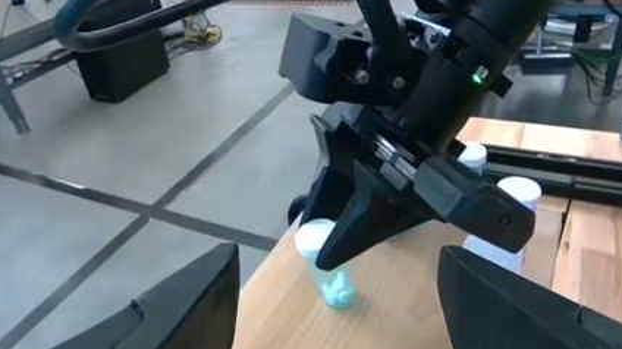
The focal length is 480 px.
how much further forward from the gripper tips to the white bottle at pixel (525, 184)
A. 19.4 centimeters
B. 34.1 centimeters
=> A
Does reaching the white bottle at pixel (525, 184) mean moving the hand left or right?
A. left
B. right
=> B
